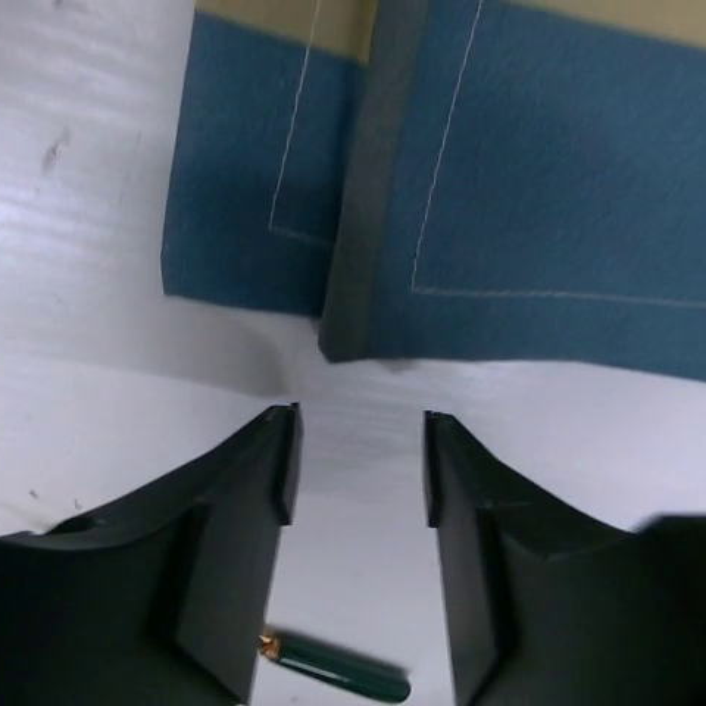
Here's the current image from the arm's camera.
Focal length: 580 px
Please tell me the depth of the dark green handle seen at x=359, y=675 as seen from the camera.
0.250 m.
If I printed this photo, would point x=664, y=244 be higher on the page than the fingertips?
Yes.
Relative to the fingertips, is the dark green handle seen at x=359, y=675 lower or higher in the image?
Lower.
